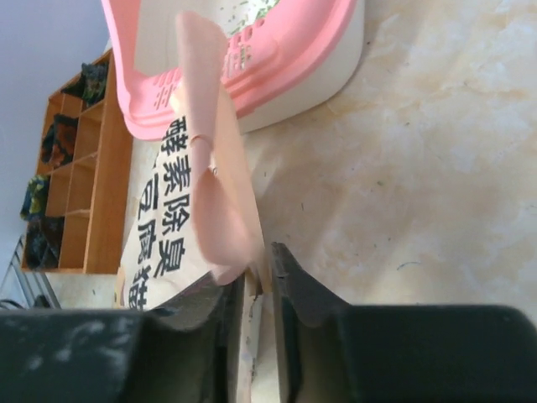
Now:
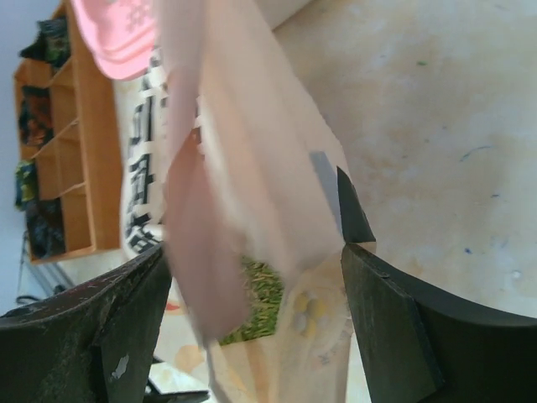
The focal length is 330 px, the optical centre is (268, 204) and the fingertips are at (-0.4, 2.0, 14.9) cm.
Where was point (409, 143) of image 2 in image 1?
[361, 245]
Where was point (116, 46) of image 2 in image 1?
[142, 115]
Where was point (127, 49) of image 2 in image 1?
[151, 119]
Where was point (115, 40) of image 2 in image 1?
[142, 110]
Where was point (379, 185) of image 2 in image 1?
[333, 273]
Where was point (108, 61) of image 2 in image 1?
[133, 123]
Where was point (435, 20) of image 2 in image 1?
[395, 153]
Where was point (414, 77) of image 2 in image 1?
[373, 192]
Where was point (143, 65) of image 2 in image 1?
[161, 134]
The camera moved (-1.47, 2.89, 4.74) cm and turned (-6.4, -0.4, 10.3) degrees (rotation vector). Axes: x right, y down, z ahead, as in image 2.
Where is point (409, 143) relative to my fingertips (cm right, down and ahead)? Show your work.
Match in image 1: (361, 245)
Lens distortion: small
Corrected for the turn = (361, 245) rotated by (6.4, 0.4, -10.3) degrees = (366, 191)
Parallax in y = 191 - 143 = 48 px
Pixels from centre = 191 - 204 = -13 px
Depth = (focal length * move down - pixels from centre * move ahead) / parallax = (330 * 2.89 - (-13) * 4.74) / 48 = (953.7 - (-61.62)) / 48 = 1015.32 / 48 = 21.2 cm
Right of the camera = (x - centre x) * depth / focal length = (409 - 268) * 21.2 / 330 = 9.1 cm
Down from the camera = (y - centre y) * depth / focal length = (143 - 204) * 21.2 / 330 = -3.9 cm
Offset = (right, down, depth) - fingertips = (9.1, -3.9, 21.2) - (-0.4, 2.0, 14.9) = (9.5, -5.9, 6.3) cm
Would the fingertips close on that exact spot? no
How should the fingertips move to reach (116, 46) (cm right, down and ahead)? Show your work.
Match in image 1: (142, 115)
Lens distortion: small
Corrected for the turn = (142, 115) rotated by (6.4, 0.4, -10.3) degrees = (123, 100)
Parallax in y = 100 - 46 = 54 px
Pixels from centre = 100 - 204 = -104 px
Depth = (focal length * move down - pixels from centre * move ahead) / parallax = (330 * 2.89 - (-104) * 4.74) / 54 = (953.7 - (-492.96)) / 54 = 1446.66 / 54 = 26.8 cm
Right of the camera ≈ -12.6 cm
Down from the camera ≈ -13.0 cm
Offset = (right, down, depth) - fingertips = (-12.6, -13.0, 26.8) - (-0.4, 2.0, 14.9) = (-12.2, -15.0, 11.9) cm
Would the fingertips close on that exact spot? no
